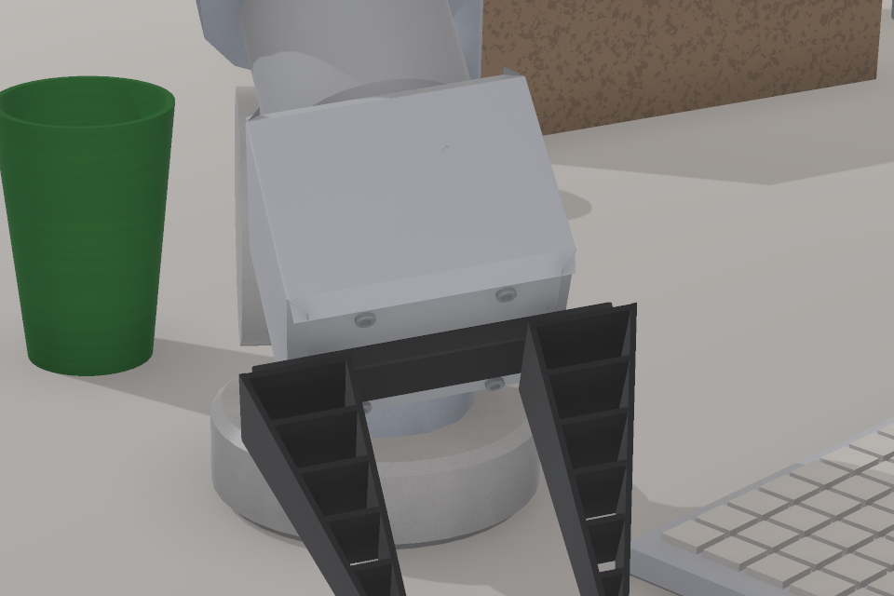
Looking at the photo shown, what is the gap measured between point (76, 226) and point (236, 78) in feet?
1.529

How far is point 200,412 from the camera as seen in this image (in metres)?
1.118

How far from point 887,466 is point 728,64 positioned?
21.06 inches

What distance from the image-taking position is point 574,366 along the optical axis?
0.644 metres

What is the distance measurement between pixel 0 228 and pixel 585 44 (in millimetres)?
345

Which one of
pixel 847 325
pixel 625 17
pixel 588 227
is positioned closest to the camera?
pixel 847 325

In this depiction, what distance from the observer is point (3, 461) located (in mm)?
1069

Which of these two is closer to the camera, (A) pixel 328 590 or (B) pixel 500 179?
(B) pixel 500 179

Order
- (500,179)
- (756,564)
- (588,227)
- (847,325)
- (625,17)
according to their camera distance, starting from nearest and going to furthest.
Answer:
(500,179) → (756,564) → (847,325) → (588,227) → (625,17)

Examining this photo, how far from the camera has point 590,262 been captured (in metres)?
1.296

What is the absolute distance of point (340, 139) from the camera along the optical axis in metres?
0.656

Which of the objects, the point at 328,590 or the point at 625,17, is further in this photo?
the point at 625,17

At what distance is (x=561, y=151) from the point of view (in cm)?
145.8

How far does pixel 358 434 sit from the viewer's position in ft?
2.110

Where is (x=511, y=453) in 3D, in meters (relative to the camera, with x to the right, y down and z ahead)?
(0.024, 0.057, 1.012)

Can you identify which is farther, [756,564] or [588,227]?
[588,227]

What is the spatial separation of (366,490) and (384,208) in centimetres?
6.7

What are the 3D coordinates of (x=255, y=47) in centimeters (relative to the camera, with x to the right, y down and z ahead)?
(-4.9, -6.4, 69.4)

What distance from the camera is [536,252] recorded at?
64.3cm

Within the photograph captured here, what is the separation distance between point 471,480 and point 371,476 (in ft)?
1.213

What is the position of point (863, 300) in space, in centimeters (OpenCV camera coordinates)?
(19.1, 0.1, 125.4)

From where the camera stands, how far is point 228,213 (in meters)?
1.352

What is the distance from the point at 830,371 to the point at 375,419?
253 millimetres
